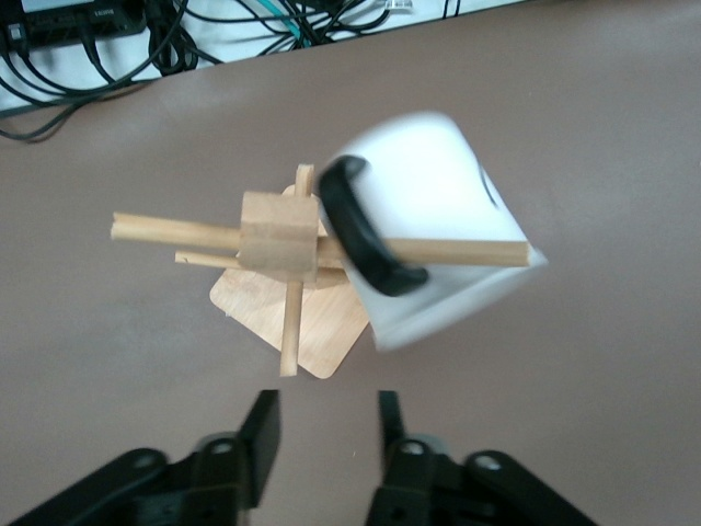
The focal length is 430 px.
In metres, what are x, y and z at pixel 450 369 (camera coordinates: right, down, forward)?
(0.110, 0.116, 0.483)

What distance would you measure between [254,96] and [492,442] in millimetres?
481

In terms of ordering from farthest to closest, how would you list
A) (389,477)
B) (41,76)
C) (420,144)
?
(41,76), (420,144), (389,477)

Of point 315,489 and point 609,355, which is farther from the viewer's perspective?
point 609,355

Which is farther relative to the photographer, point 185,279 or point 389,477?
point 185,279

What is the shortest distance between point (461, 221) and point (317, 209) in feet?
0.255

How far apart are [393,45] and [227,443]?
1.666 feet

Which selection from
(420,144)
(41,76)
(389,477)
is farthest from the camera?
(41,76)

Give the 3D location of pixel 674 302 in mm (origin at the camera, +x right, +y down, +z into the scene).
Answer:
(387, 43, 508)

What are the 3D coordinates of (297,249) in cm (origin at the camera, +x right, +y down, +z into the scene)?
(-1.9, -0.6, 14.2)

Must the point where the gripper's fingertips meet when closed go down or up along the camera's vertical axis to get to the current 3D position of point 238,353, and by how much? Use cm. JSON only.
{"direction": "down", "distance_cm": 3.2}

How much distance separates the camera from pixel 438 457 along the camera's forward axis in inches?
4.79

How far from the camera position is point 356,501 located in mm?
464

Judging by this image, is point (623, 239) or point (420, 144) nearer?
point (420, 144)

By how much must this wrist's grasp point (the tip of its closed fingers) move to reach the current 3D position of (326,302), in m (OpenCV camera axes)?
(-0.019, -0.023, 0.304)

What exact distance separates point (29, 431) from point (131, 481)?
468mm

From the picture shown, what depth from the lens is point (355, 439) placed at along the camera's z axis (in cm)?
46.9

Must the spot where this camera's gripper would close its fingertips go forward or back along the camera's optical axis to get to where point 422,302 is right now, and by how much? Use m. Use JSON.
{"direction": "forward", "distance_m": 0.026}

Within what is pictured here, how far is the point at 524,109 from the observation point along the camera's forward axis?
513 millimetres

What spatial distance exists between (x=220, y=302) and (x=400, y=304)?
1.057 feet

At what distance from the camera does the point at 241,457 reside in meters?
0.113

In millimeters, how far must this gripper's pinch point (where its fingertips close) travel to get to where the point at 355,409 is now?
322

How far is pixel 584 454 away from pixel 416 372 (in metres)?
0.219

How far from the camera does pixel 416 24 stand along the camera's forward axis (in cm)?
51.5

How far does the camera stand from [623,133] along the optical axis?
520mm

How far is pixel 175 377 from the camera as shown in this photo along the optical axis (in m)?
0.461

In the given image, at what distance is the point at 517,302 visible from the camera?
1.621ft
